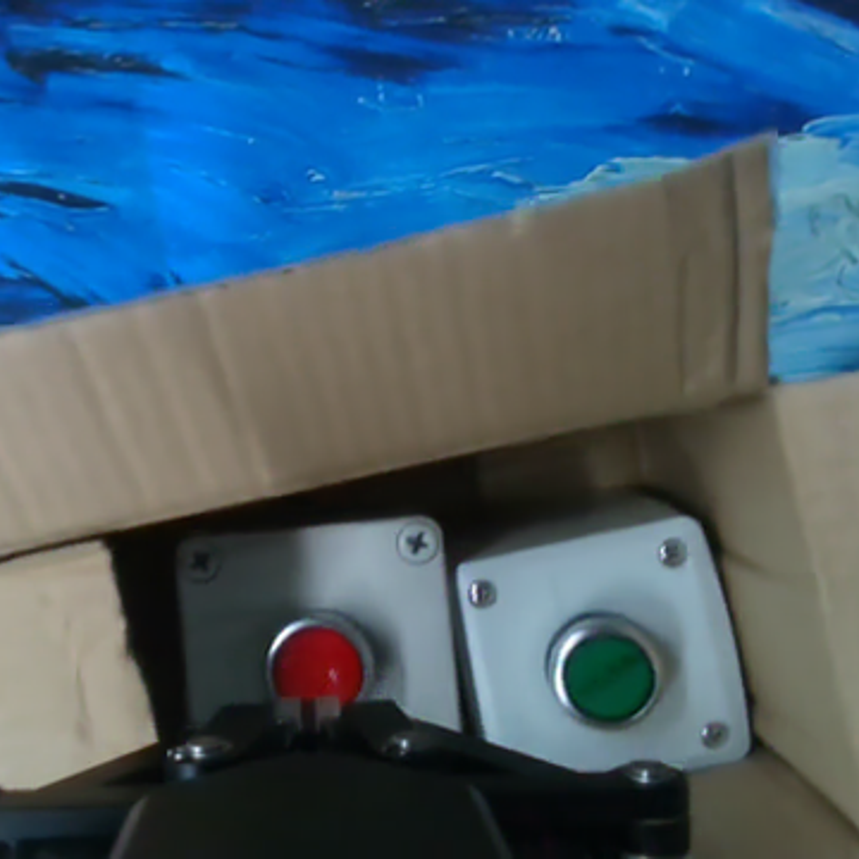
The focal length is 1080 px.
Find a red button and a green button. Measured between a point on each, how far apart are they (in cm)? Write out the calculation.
Red button: pixel (316, 659), depth ≈ 28.2 cm
Green button: pixel (609, 676), depth ≈ 28.9 cm
Offset in the image plane ≈ 7.9 cm
Depth offset = 28.9 - 28.2 = 0.7 cm
Straight-line distance = sqrt(offset in the image plane^2 + depth offset^2) = sqrt(7.9^2 + 0.7^2) = 7.9 cm
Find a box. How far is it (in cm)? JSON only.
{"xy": [507, 366], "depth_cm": 22.6}
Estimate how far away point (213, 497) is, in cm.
23.8
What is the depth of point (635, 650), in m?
0.289
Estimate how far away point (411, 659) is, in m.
0.292
